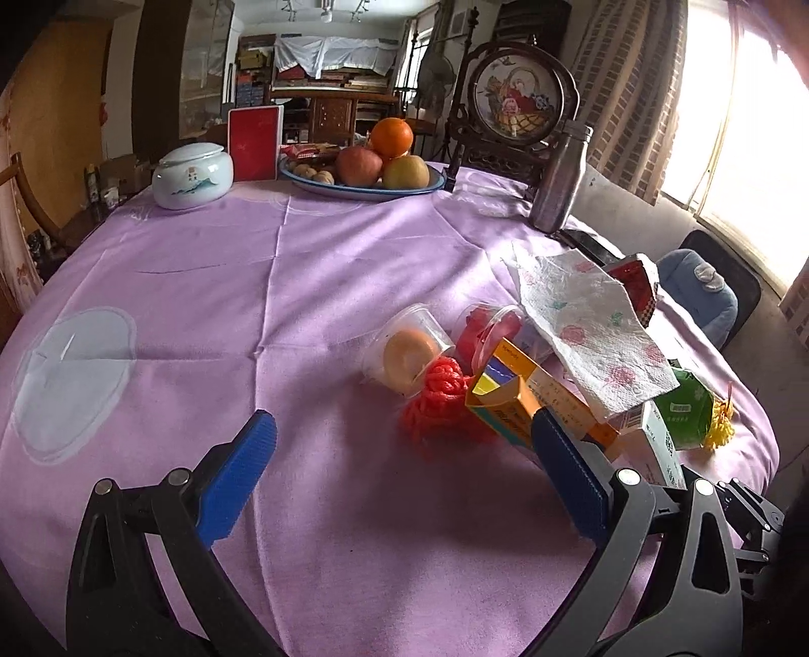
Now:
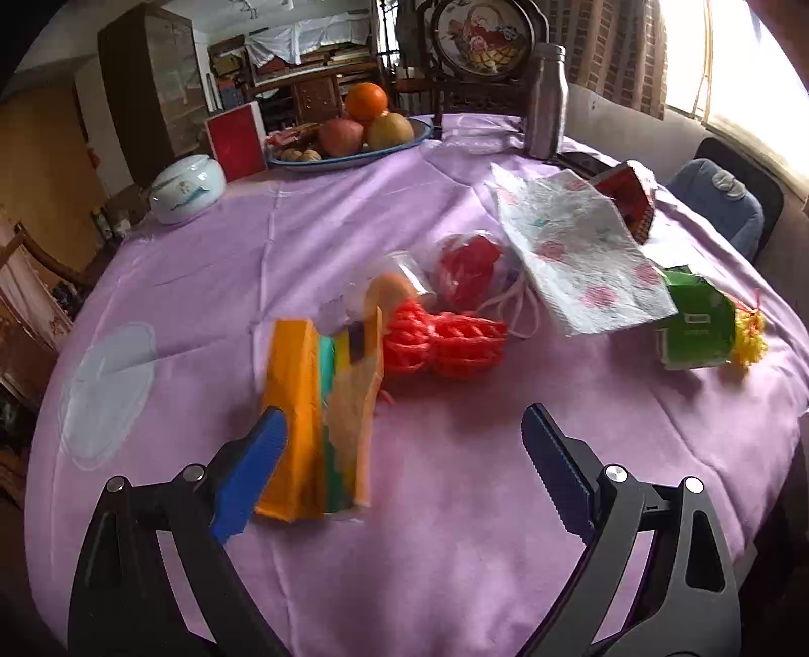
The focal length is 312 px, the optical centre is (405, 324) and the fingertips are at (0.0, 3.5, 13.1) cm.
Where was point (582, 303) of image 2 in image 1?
[609, 384]
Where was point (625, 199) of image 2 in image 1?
[633, 288]
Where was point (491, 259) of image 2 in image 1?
[513, 333]
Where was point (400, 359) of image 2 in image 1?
[438, 409]
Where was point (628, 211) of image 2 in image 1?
[634, 299]
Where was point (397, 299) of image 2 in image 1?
[421, 357]
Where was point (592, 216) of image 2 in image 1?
[607, 301]
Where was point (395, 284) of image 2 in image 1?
[420, 343]
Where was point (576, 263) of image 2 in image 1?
[595, 346]
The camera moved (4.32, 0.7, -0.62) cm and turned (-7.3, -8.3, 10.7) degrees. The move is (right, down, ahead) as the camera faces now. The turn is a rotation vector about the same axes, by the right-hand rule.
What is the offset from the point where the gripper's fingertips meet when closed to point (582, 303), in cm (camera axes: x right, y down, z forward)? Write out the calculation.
Same point in image 1: (609, 384)
Lens distortion: too large to triangulate
Estimated depth ≈ 15.0 cm
Right of the camera ≈ 9.6 cm
Down from the camera ≈ -1.1 cm
Offset = (right, down, depth) - fingertips = (9.6, -1.1, 15.0) - (0.0, 3.5, 13.1) = (9.6, -4.6, 1.9) cm
Would the fingertips close on that exact spot? no
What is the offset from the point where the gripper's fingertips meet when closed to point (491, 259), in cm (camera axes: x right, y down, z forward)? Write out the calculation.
Same point in image 1: (513, 333)
Lens distortion: small
Without the rotation = (513, 333) rotated by (7.3, 8.3, -10.7) degrees = (564, 266)
Disparity in x = 564 - 491 = 73 px
Pixels from centre = 564 - 405 = 159 px
Depth = (focal length · move right - pixels from centre · move ahead) / disparity = (312 · 4.32 - 159 · (-0.62)) / 73 = (1347.84 - (-98.58)) / 73 = 1446.42 / 73 = 19.8 cm
Right of the camera ≈ 5.7 cm
Down from the camera ≈ -4.3 cm
Offset = (right, down, depth) - fingertips = (5.7, -4.3, 19.8) - (0.0, 3.5, 13.1) = (5.7, -7.8, 6.7) cm
Would the fingertips close on that exact spot? no
